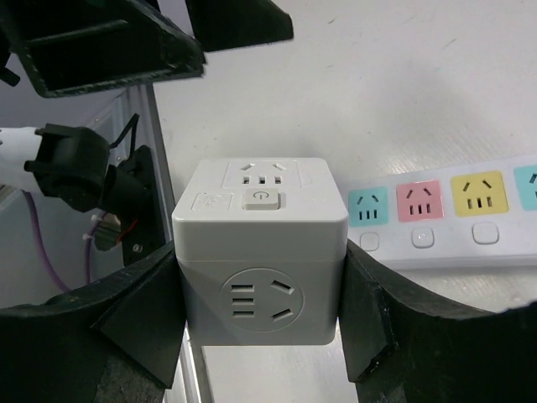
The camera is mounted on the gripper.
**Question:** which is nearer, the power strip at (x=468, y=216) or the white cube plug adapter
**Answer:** white cube plug adapter

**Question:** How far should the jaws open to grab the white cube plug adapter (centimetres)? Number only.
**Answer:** 5.7

